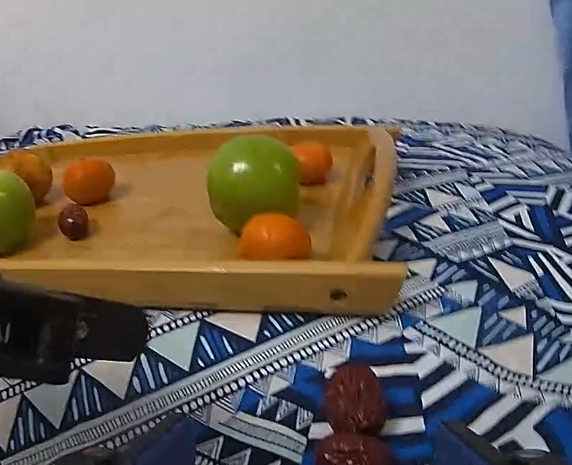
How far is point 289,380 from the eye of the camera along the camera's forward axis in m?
0.227

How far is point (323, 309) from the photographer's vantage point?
0.847 ft

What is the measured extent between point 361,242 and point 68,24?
2.209 ft

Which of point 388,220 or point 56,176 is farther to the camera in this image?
point 56,176

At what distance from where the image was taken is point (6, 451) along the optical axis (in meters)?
0.200

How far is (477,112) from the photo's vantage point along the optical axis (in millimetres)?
702

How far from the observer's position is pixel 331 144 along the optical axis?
0.475 m

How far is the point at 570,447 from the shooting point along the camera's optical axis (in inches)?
6.30

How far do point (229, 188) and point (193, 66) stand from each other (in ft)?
1.603

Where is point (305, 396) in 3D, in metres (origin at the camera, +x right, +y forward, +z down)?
(0.008, 0.218, 0.068)

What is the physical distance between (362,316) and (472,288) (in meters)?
0.068

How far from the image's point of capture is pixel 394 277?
0.241 m

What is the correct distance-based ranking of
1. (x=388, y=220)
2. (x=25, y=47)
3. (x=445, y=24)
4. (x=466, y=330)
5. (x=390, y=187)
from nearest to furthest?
(x=466, y=330) → (x=390, y=187) → (x=388, y=220) → (x=445, y=24) → (x=25, y=47)

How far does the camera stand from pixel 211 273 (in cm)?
25.8

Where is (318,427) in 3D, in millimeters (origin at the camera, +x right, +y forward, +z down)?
(13, 203, 77)

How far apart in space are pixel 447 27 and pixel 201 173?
421 mm

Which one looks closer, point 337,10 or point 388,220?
point 388,220

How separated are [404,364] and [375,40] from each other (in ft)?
1.819

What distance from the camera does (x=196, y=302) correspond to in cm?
27.0

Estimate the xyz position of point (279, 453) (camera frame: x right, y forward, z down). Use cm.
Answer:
(-0.3, 19.2, 8.3)

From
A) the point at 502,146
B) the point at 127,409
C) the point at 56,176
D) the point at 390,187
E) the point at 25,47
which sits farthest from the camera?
the point at 25,47

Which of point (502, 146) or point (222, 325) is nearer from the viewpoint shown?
point (222, 325)

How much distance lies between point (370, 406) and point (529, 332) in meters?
0.107
